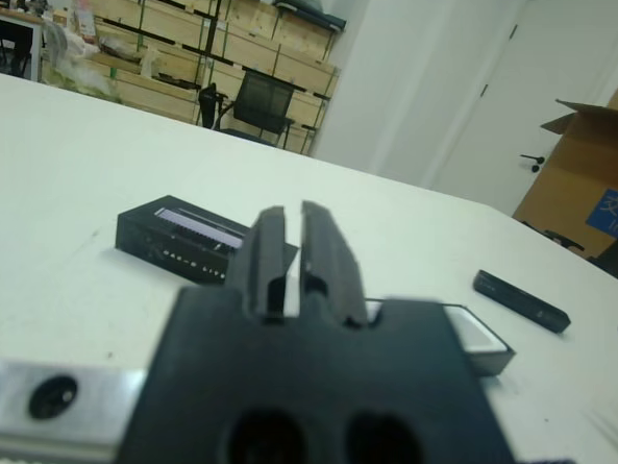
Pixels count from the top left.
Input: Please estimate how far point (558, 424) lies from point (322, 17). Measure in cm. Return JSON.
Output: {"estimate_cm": 311.8}
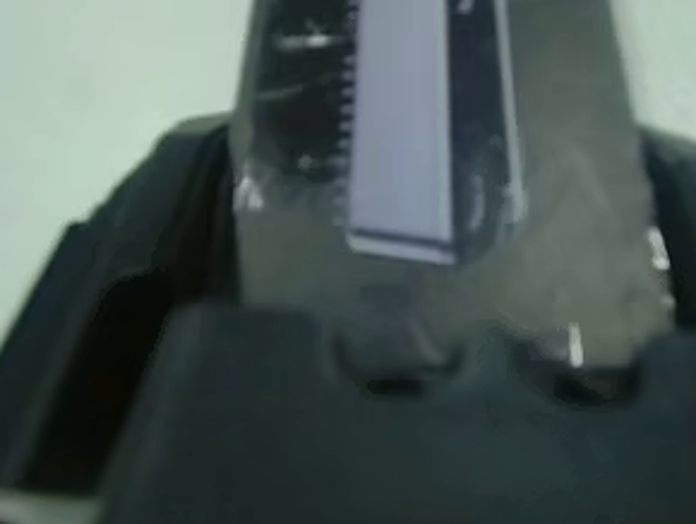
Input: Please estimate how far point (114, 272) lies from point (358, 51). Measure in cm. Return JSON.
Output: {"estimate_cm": 4.2}
